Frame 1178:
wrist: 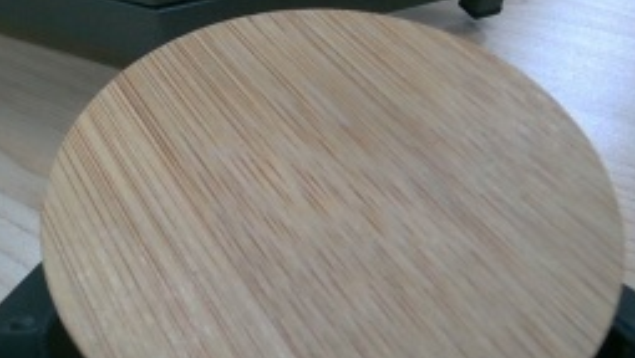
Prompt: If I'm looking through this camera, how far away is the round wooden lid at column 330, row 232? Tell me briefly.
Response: Roughly 0.065 m from the viewpoint.

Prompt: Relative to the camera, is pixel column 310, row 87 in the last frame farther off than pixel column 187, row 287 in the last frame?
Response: yes

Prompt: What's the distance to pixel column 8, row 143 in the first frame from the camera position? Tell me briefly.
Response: I'd say 0.175 m.

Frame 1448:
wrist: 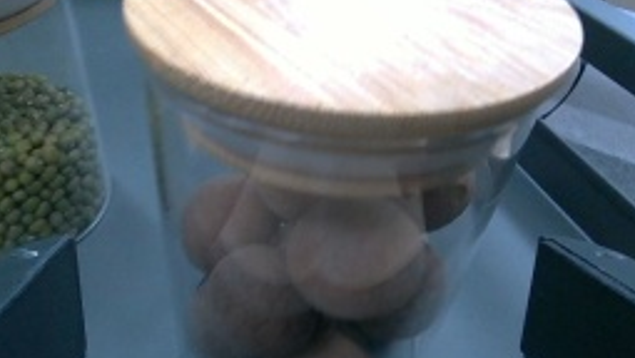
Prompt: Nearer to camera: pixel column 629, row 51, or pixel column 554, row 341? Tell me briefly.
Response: pixel column 554, row 341

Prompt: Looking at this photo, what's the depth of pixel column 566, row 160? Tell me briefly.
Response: I'd say 0.238 m.

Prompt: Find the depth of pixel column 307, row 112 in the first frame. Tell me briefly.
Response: Maybe 0.077 m.

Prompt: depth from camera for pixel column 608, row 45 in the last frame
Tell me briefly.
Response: Roughly 0.233 m.

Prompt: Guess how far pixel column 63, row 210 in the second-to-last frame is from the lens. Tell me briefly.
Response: The camera is 0.065 m from pixel column 63, row 210 in the second-to-last frame.

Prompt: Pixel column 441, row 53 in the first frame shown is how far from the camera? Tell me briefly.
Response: Somewhere near 0.086 m.

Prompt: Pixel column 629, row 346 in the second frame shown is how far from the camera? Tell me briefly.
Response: Pixel column 629, row 346 in the second frame shown sits about 0.077 m away.

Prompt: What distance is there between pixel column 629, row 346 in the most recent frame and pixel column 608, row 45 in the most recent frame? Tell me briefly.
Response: The distance is about 0.188 m.

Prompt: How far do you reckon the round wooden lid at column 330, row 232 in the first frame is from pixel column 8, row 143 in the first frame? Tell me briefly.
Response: Best guess: 0.154 m.

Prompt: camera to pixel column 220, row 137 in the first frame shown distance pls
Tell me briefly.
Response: 0.074 m or so.

